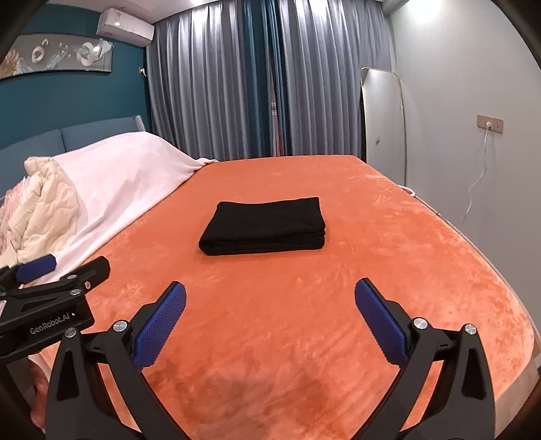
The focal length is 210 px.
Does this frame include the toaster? no
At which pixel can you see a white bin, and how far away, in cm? white bin not visible
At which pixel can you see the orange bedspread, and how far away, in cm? (389, 257), 41.9 centimeters
